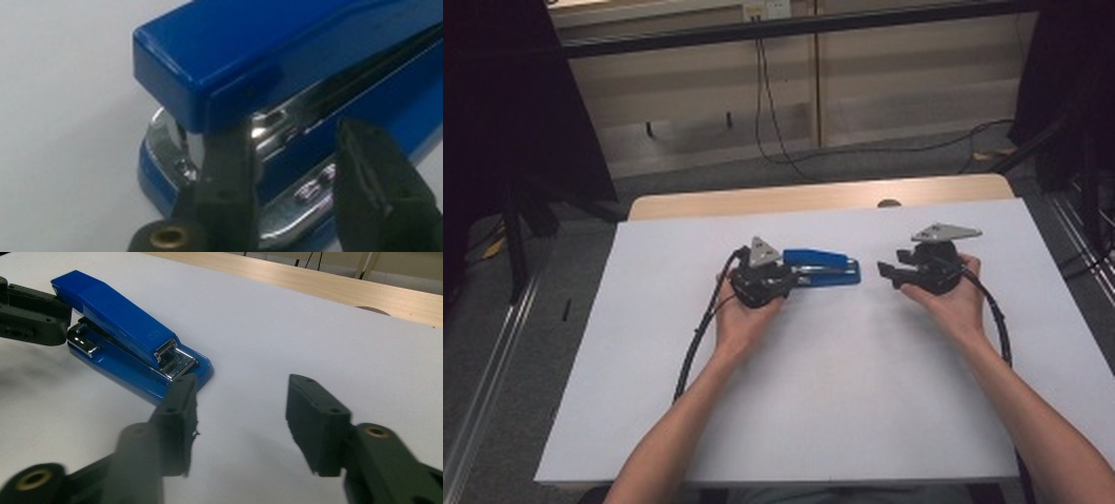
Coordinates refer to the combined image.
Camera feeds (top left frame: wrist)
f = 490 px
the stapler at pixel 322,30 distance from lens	99 mm
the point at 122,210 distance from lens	137 mm
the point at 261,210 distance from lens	115 mm
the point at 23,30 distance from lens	192 mm
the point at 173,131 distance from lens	129 mm
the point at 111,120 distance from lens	159 mm
